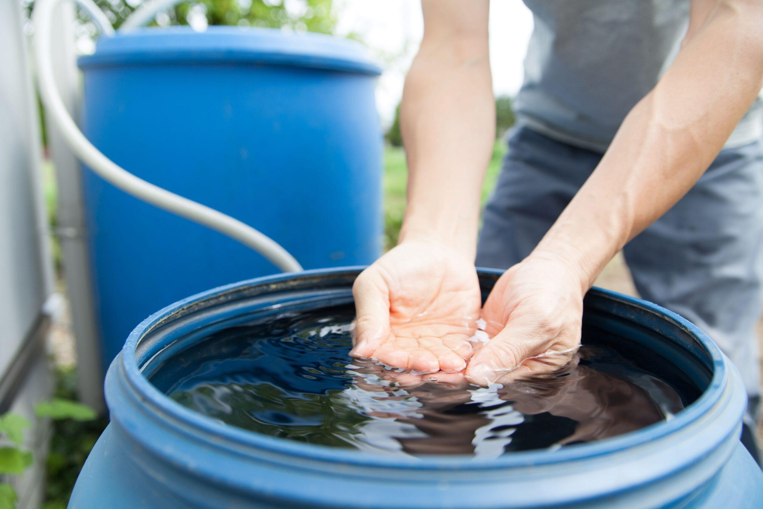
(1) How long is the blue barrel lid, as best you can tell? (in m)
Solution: 0.54
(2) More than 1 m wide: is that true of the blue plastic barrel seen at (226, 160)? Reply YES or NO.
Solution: NO
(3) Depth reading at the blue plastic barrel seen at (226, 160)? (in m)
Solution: 1.49
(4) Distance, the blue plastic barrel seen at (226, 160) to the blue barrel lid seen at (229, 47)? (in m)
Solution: 0.21
